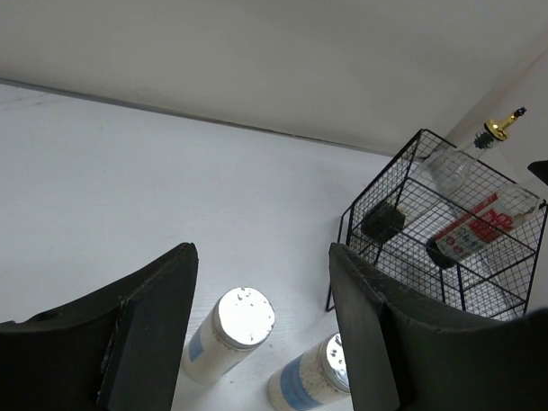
(1) How far away from the viewer does point column 154, row 333 sit in centimetres?
Solution: approximately 9.7 cm
(2) Looking at this photo, what's the depth of point column 43, row 363 in centimetres?
Solution: approximately 5.2 cm
(3) How far off is point column 341, row 56 from whoever took this picture in centimetres?
Solution: approximately 69.0 cm
(4) How far is point column 523, row 36 from point column 288, row 128 in centimetres?
Solution: approximately 54.5 cm
(5) If you stretched a string from point column 154, row 333 straight to point column 40, row 192, how long would it be in centimetres?
Solution: approximately 46.7 cm
(6) Depth estimate for point column 40, row 192, please. Give it in centimetres.
Solution: approximately 46.8 cm
(7) From the viewpoint of this shot, is point column 76, row 361 under 10 cm away? (Y/N)
Solution: Y
(8) What's the distance from my viewpoint to point column 523, row 36 in centimetres?
Solution: approximately 75.9 cm
